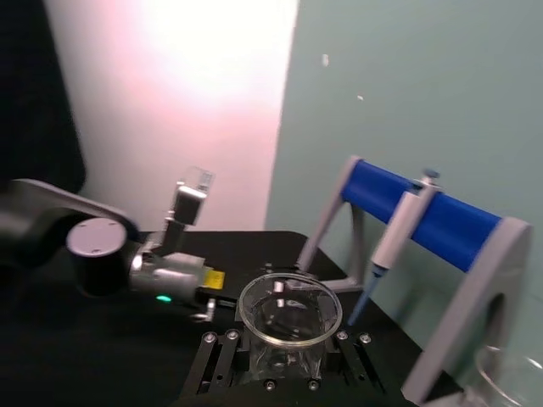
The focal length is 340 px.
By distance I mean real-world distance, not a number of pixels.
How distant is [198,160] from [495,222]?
2.885 ft

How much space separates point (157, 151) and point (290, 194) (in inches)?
16.97

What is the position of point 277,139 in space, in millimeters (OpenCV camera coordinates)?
(26, -217, 1131)

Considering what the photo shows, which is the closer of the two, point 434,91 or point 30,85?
point 434,91

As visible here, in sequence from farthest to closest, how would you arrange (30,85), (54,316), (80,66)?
(80,66) > (30,85) > (54,316)

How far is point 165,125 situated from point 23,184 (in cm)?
65.4

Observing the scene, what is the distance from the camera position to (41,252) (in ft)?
1.239

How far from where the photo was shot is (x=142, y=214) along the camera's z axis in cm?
109.2

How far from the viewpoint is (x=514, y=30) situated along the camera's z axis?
16.74 inches

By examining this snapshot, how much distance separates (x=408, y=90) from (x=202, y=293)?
0.491 meters

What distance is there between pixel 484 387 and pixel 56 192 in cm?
52.6

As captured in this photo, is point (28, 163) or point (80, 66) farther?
point (80, 66)

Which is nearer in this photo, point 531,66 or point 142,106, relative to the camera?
point 531,66

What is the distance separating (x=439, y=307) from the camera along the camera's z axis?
1.720 ft

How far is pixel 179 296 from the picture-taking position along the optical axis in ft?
1.258

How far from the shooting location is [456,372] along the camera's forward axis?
490 millimetres

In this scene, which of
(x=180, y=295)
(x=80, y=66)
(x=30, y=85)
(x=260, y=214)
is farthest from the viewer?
(x=260, y=214)

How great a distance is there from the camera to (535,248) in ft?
1.305

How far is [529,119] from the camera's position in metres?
0.406

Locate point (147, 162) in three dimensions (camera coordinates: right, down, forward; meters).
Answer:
(-0.377, -0.128, 1.030)

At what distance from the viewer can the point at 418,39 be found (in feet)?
1.869

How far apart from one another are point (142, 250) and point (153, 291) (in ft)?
0.163

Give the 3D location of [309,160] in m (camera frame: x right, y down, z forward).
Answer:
(0.110, -0.119, 0.925)
